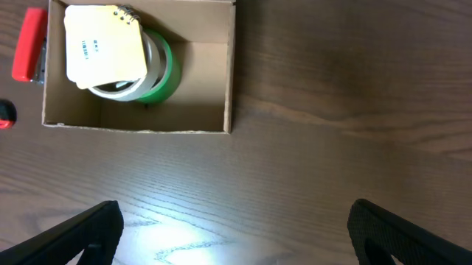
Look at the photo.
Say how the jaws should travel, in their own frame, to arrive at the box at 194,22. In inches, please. You'd move 1.9 inches left, 2.8 inches up and 9.5 inches forward.
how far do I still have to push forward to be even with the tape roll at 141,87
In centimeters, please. 19.1 centimeters more.
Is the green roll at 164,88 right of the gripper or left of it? The green roll at 164,88? left.
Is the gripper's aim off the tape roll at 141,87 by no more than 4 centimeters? no
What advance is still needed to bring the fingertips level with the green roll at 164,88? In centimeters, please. 22.4 centimeters in the pointing direction.
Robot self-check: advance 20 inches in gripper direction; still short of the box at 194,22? no
